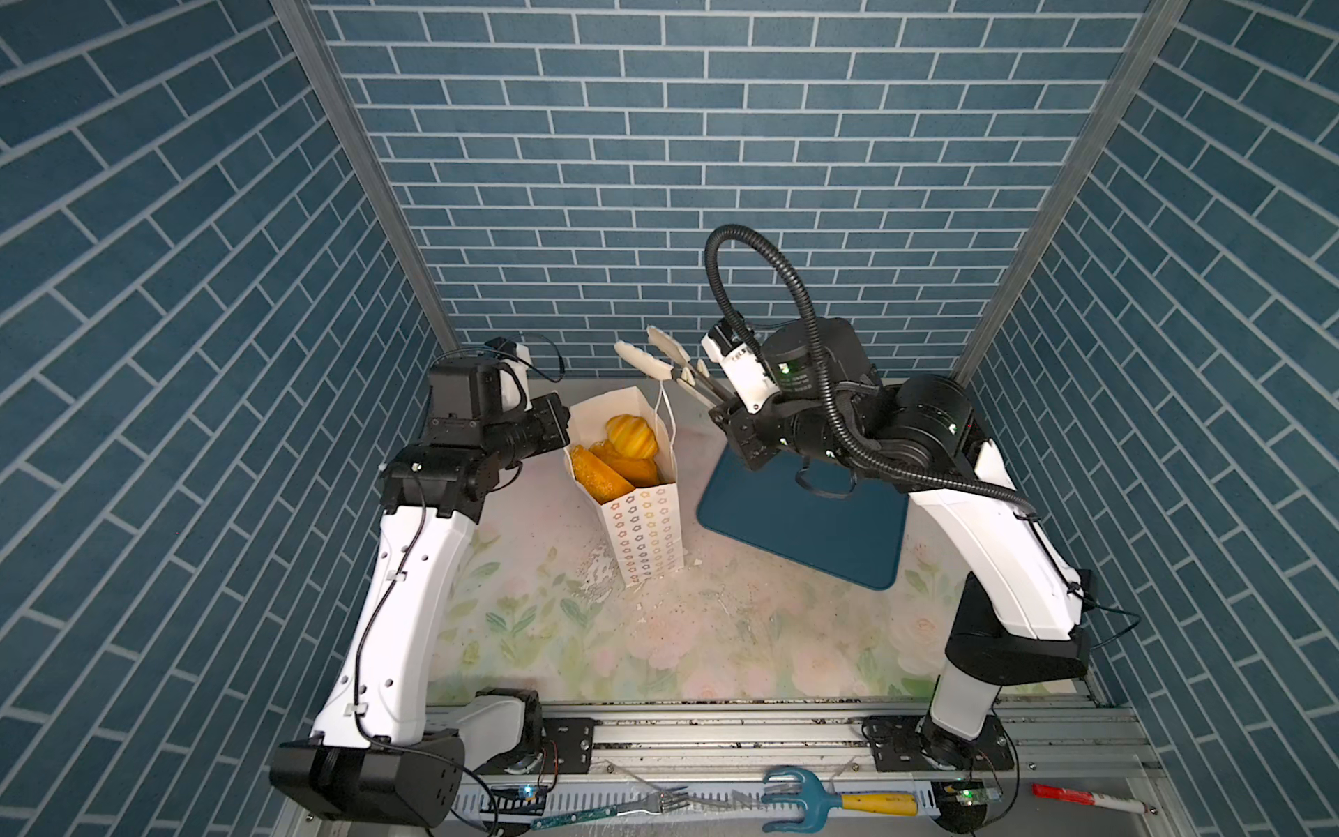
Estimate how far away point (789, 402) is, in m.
0.421
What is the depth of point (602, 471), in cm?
78.8
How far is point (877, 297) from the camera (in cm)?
109.7
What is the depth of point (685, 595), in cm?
90.5
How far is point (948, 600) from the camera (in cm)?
90.3
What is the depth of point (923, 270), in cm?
105.3
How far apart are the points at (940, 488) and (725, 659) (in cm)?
58.3
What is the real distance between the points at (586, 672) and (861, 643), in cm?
45.3
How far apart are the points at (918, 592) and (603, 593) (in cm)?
56.0
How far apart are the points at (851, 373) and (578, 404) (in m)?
0.535
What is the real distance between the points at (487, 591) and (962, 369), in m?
1.145
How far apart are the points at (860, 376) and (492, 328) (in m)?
0.997
